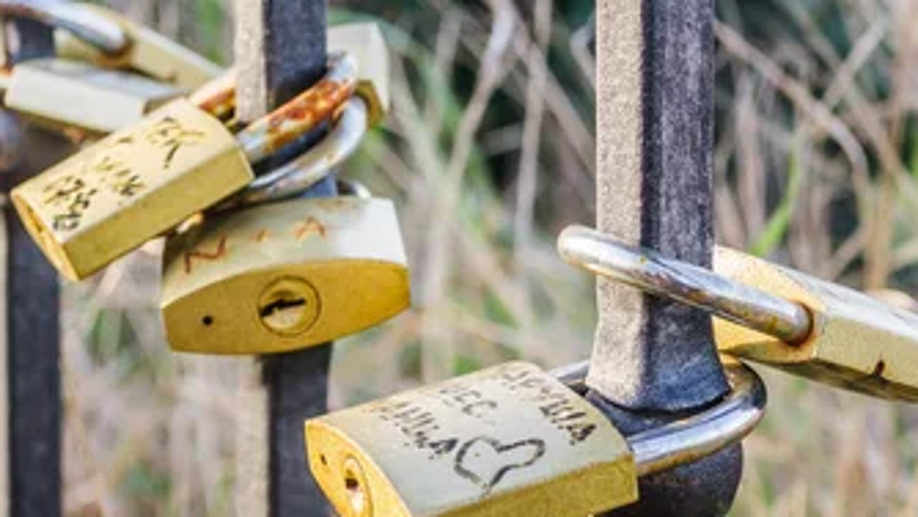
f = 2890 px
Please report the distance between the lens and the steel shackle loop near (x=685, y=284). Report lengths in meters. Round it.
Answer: 0.37
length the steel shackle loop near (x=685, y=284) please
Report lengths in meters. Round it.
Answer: 0.03
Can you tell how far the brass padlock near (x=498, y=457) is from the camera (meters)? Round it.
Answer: 0.37
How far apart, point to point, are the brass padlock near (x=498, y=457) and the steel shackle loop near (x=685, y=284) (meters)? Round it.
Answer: 0.03
